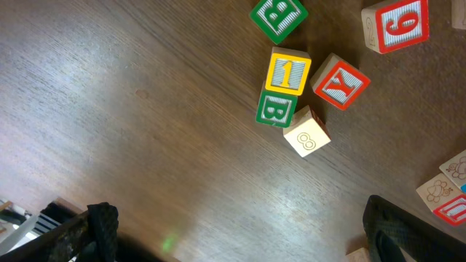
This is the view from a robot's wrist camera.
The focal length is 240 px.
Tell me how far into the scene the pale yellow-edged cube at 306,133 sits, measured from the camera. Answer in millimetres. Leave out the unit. 206
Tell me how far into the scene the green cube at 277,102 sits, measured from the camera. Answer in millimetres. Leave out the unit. 197
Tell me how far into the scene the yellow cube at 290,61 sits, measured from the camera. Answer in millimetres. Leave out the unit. 180
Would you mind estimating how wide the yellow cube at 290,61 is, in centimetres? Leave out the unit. 3.0
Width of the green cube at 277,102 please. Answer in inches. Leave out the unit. 1.2
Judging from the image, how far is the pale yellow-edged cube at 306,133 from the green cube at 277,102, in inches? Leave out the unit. 1.5
